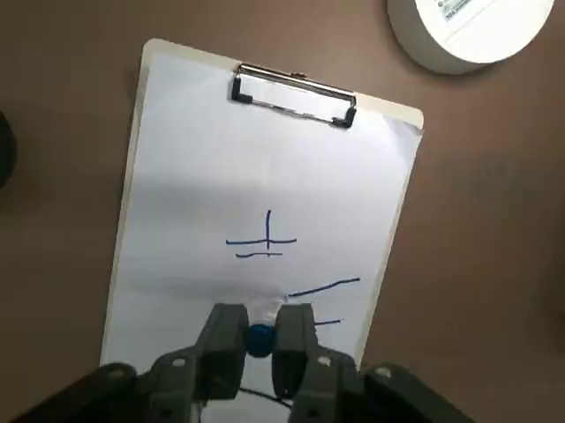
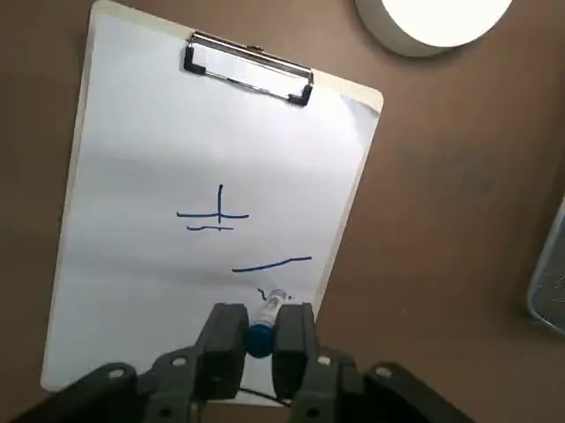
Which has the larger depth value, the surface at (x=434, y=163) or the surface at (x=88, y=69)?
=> the surface at (x=434, y=163)
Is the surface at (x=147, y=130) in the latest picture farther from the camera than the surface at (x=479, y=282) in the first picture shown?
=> no
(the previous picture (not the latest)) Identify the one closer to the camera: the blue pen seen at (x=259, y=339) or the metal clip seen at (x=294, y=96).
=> the blue pen
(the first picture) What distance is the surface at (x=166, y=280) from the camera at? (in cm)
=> 26.8 cm
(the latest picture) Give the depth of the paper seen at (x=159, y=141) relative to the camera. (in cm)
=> 25.4 cm
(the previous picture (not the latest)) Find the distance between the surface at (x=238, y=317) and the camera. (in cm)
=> 13.1 cm
